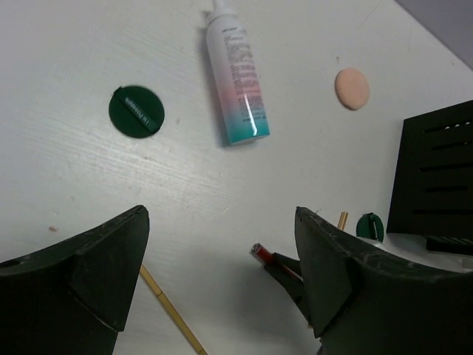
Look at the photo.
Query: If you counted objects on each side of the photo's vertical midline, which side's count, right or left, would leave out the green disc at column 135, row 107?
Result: Right
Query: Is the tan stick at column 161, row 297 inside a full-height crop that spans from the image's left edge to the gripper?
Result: Yes
